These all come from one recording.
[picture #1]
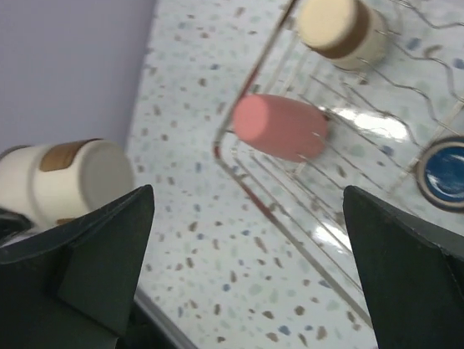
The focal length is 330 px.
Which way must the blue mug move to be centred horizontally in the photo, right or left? left
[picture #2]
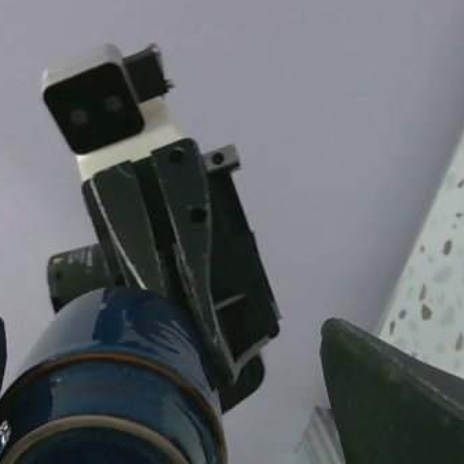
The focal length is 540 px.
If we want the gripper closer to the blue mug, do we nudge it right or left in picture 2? left
